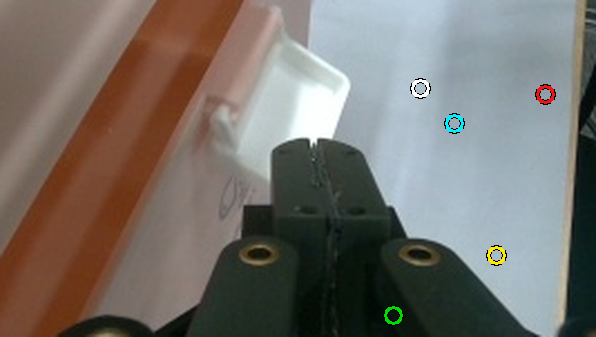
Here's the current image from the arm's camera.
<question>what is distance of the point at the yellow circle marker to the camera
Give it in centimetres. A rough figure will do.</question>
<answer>About 23 cm</answer>
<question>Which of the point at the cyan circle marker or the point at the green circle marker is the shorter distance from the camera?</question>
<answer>The point at the green circle marker</answer>
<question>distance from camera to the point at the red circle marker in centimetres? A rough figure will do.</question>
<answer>About 28 cm</answer>
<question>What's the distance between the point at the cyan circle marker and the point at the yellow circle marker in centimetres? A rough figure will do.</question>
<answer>About 8 cm</answer>
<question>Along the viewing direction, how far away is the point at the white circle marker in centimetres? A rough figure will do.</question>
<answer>About 28 cm</answer>
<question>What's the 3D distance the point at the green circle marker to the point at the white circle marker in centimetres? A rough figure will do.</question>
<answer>About 23 cm</answer>
